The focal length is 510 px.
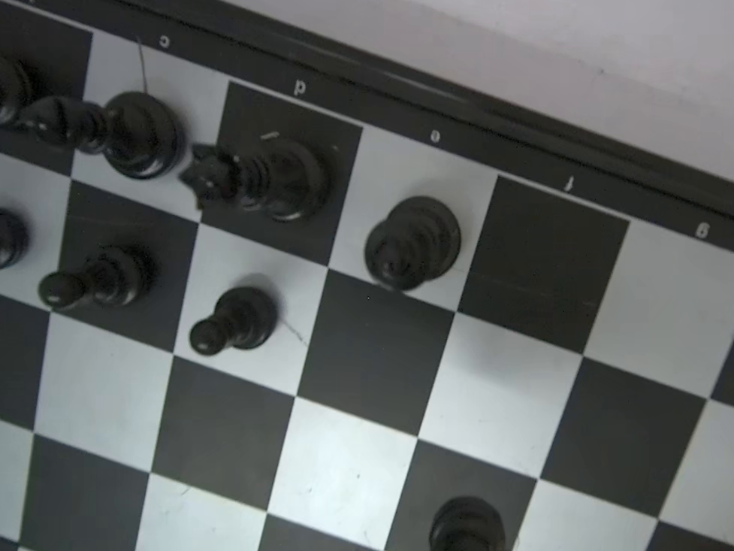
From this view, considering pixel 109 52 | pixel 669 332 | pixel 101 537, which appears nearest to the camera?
pixel 669 332

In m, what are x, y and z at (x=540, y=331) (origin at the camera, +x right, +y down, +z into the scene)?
(0.046, 0.014, 0.128)

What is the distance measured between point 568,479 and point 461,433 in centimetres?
3.3

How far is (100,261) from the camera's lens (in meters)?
0.143

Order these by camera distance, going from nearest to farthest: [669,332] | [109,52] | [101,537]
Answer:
1. [669,332]
2. [109,52]
3. [101,537]

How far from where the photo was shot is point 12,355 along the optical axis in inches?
6.50

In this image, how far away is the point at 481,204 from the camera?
4.99 inches

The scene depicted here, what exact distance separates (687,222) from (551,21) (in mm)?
64

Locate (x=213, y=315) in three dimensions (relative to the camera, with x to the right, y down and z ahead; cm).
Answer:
(-3.6, 1.0, 13.5)

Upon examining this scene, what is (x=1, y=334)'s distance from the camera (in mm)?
165

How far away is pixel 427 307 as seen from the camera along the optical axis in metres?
0.134

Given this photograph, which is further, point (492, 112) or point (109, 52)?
point (109, 52)

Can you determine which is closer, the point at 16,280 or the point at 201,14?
the point at 201,14

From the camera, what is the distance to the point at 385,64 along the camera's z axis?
0.127 meters

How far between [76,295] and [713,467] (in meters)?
0.167

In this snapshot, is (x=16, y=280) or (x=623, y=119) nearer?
(x=623, y=119)

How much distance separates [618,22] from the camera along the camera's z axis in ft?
0.429

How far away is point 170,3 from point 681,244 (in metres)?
0.139

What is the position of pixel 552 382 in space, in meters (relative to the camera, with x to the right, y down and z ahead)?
(0.050, 0.027, 0.129)

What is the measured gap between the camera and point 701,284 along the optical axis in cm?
11.6

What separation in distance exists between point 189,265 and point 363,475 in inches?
2.84

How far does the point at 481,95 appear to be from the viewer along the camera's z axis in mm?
122

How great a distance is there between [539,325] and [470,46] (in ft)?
0.248
